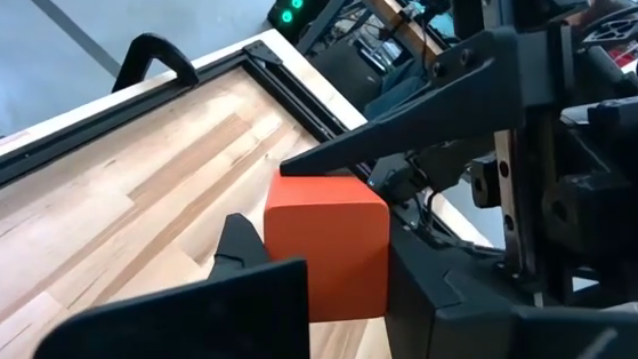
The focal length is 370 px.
Q: Can you estimate how far the spot at (135, 84) is from the spot at (431, 256)? Answer in cm. Roughly is fine.
A: 51 cm
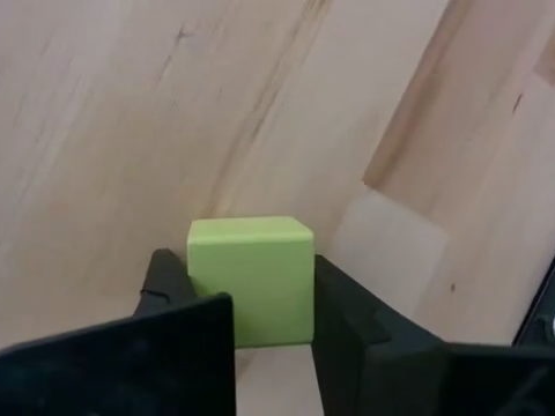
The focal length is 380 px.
Q: Can you estimate how far the spot at (160, 188) is from the spot at (431, 99)? Answer in cm. Roughly is fine.
A: 10 cm
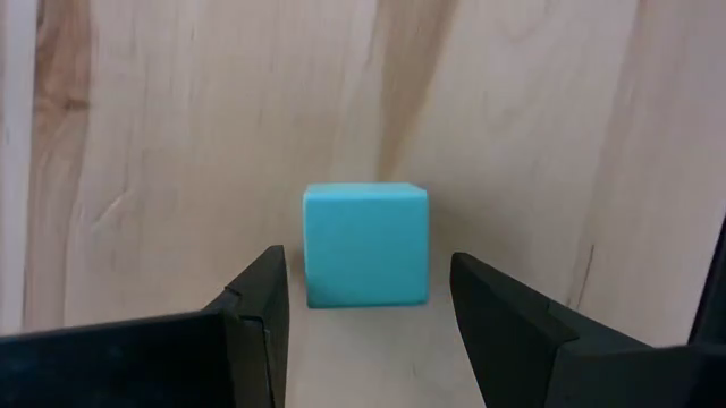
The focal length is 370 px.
Q: Can you estimate how far the spot at (166, 133) is from the spot at (342, 20)? Answer in cm. Roughly is fine.
A: 6 cm
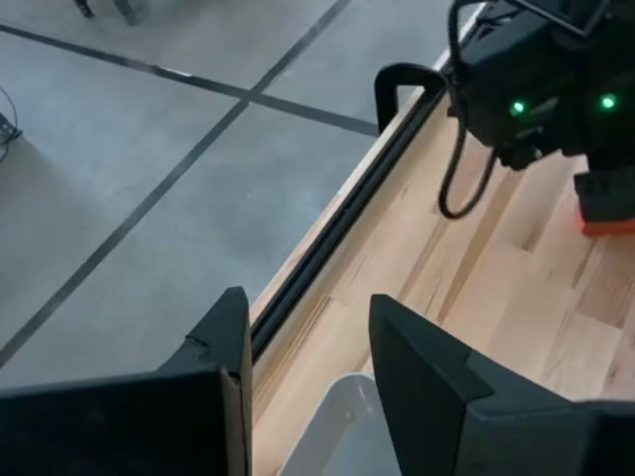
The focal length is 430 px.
Q: Can you estimate how far the spot at (225, 93) is from the spot at (87, 291)? Answer in cm. Roughly is fine.
A: 124 cm
